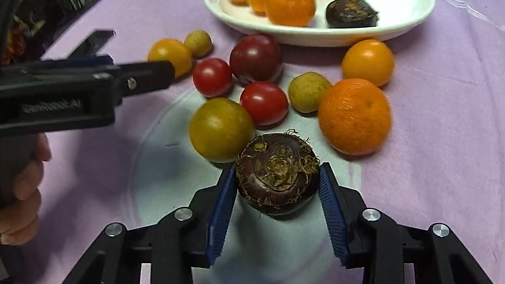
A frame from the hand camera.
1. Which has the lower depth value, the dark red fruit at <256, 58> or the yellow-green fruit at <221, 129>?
yellow-green fruit
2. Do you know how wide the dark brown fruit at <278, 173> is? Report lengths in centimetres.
4.0
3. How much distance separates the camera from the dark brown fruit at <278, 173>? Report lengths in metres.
0.105
